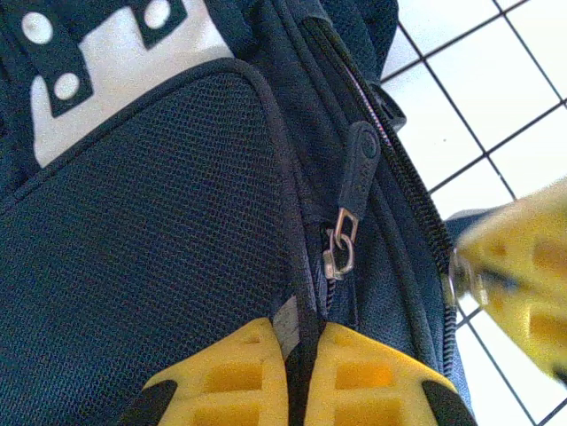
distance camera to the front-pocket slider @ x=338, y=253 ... 9 cm
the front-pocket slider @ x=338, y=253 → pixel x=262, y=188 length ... 3 cm
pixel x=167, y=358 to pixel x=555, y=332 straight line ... 12 cm
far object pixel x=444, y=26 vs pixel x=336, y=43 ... Pixel x=444, y=26
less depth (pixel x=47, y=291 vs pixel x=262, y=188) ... Pixel x=262, y=188
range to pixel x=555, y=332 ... 9 cm
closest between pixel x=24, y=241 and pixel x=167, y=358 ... Pixel x=167, y=358
